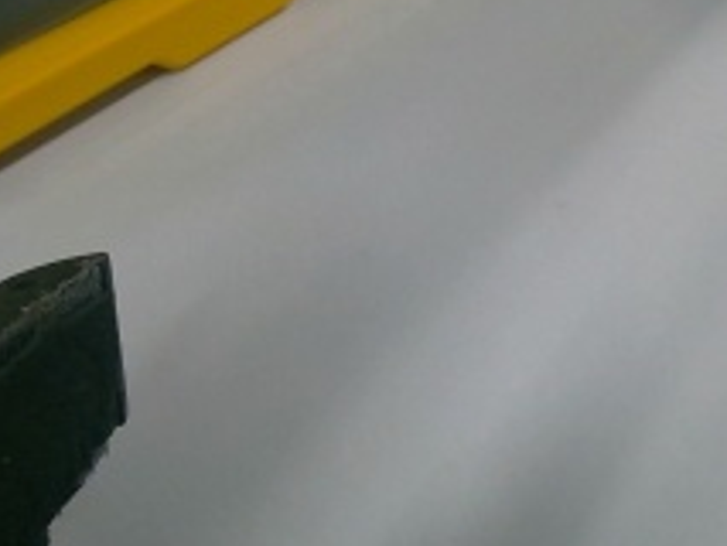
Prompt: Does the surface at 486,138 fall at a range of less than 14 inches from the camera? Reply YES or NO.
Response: YES.

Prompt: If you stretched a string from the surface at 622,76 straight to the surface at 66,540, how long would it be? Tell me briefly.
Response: About 8.4 inches apart.

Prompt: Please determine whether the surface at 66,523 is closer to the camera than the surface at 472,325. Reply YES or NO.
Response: YES.

